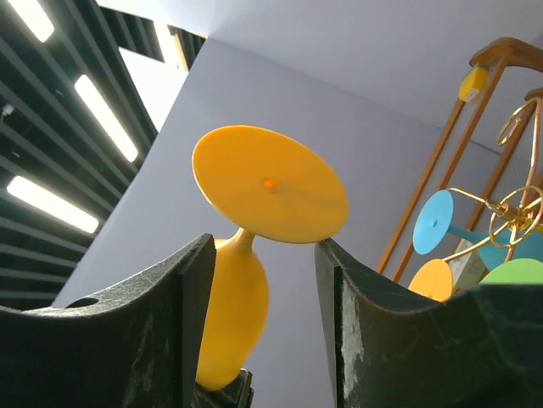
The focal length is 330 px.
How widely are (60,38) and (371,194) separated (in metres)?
2.232

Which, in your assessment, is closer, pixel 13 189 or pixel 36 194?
pixel 13 189

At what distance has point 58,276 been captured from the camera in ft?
9.822

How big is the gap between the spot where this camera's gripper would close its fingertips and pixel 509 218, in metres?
0.232

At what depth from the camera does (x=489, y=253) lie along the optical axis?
36.2 centimetres

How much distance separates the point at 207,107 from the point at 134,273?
45.4 cm

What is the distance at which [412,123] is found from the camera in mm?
884

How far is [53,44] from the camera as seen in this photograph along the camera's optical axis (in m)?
2.039

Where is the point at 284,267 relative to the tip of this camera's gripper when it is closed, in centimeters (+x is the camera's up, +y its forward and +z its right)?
(-14.0, 65.2, 1.9)

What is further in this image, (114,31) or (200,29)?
(114,31)

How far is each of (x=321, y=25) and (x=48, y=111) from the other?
2.210m

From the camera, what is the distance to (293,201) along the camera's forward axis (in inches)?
4.45

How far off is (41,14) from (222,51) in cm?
168.4

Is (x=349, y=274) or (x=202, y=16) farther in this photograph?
(x=202, y=16)

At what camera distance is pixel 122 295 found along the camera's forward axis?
0.081 metres

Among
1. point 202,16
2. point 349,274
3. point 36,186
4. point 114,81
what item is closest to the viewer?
point 349,274

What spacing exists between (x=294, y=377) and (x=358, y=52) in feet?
2.465

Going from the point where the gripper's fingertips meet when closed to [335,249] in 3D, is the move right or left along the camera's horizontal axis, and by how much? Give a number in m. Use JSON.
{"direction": "right", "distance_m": 0.024}

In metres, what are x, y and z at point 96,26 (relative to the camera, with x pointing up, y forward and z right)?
(1.192, 2.253, -1.241)

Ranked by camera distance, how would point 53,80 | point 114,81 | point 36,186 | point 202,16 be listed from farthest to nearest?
point 114,81 → point 36,186 → point 53,80 → point 202,16

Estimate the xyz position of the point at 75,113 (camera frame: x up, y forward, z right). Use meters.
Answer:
(0.641, 2.408, -1.478)

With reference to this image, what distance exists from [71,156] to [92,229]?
0.862 meters

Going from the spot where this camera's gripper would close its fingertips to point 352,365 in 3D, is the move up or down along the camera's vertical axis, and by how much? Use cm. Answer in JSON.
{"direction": "down", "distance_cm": 2.1}

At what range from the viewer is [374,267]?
80.6 cm

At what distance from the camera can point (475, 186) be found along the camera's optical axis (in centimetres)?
86.8

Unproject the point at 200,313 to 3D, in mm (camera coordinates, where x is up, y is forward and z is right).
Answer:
(-39, 117, -27)

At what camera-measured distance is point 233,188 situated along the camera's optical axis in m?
0.112
